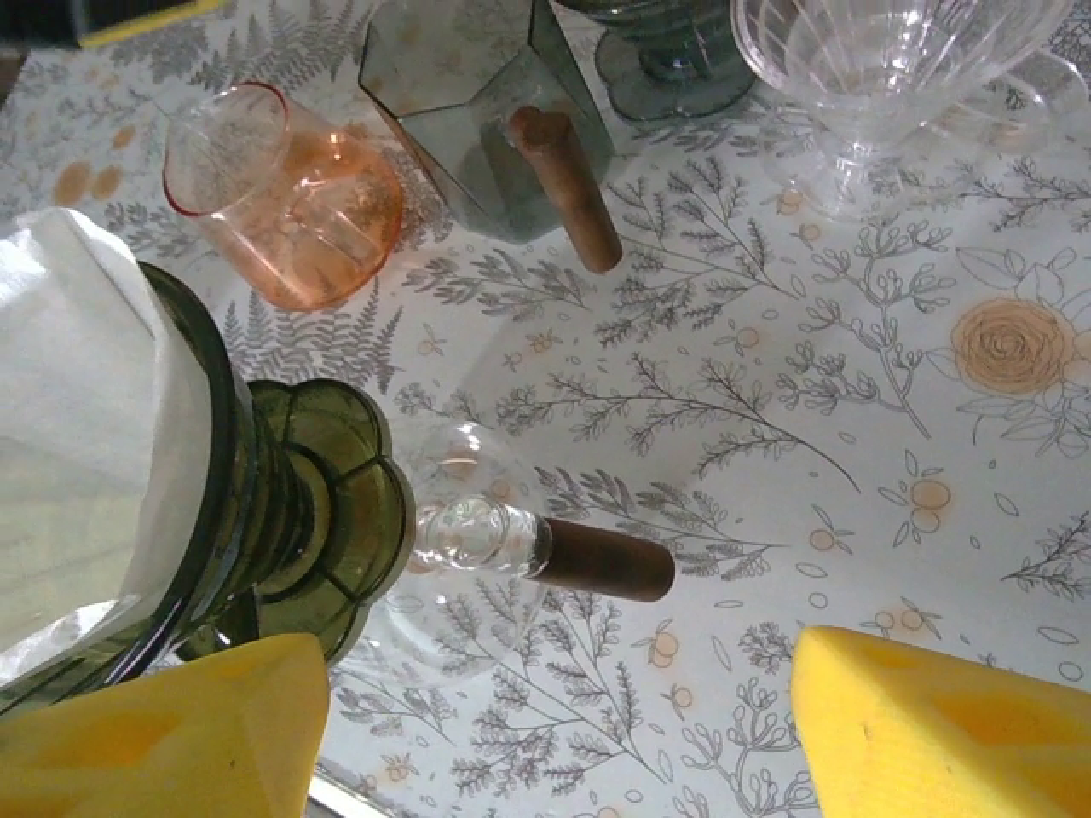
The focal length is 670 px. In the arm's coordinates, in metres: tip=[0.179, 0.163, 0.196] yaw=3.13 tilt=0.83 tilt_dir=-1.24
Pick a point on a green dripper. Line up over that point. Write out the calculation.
Green dripper: at (305, 512)
Spot straight below the gripper: (724, 641)
Offset right in the image ≈ -0.100 m
Offset up in the image ≈ 0.039 m
Image right, in the arm's axes = (cos(yaw), sin(yaw)) = (cos(3.13), sin(3.13)) = (-1.000, 0.012)
Image up, in the arm's axes = (-sin(yaw), cos(yaw)) = (-0.012, -1.000)
Move = offset right · image right + offset up · image up = -0.100 · (-1.000, 0.012) + 0.039 · (-0.012, -1.000) = (0.100, -0.040) m
Goal = tip + move = (0.179, 0.163) + (0.100, -0.040) = (0.279, 0.123) m
Distance to move = √(0.100² + (-0.040)²) = 0.108 m
Lined up before the move (within 0.02 m)? 0.108 ≥ 0.02, so no
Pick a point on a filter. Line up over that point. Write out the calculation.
Filter: at (77, 428)
Spot straight below the gripper: (724, 641)
Offset right in the image ≈ -0.137 m
Offset up in the image ≈ 0.056 m
Image right, in the arm's axes = (cos(yaw), sin(yaw)) = (cos(3.13), sin(3.13)) = (-1.000, 0.012)
Image up, in the arm's axes = (-sin(yaw), cos(yaw)) = (-0.012, -1.000)
Move = offset right · image right + offset up · image up = -0.137 · (-1.000, 0.012) + 0.056 · (-0.012, -1.000) = (0.136, -0.058) m
Goal = tip + move = (0.179, 0.163) + (0.136, -0.058) = (0.315, 0.105) m
Distance to move = √(0.136² + (-0.058)²) = 0.148 m
Lined up before the move (within 0.02 m)? 0.148 ≥ 0.02, so no
